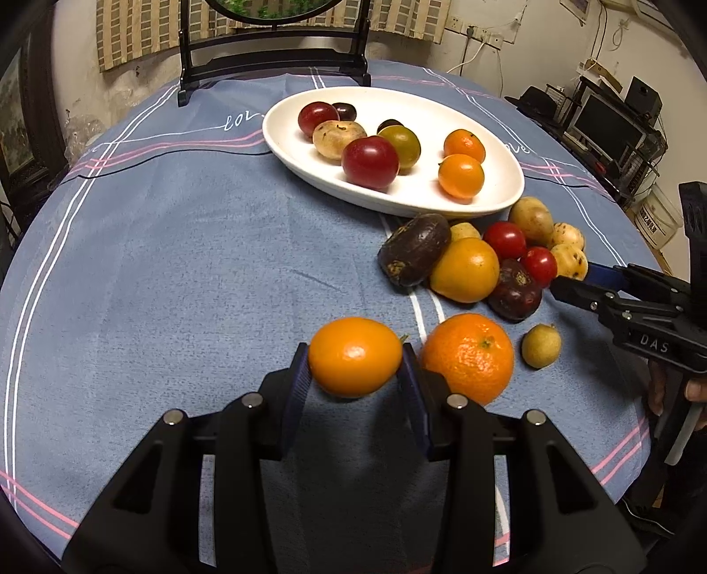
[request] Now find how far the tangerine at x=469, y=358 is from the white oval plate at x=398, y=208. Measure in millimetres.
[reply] 99 millimetres
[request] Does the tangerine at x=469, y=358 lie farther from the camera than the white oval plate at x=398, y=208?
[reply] no
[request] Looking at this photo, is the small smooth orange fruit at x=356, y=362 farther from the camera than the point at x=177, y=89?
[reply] no
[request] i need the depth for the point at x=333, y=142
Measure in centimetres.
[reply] 19.7 centimetres
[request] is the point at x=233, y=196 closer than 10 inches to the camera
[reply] yes
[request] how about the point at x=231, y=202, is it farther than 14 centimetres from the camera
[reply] yes
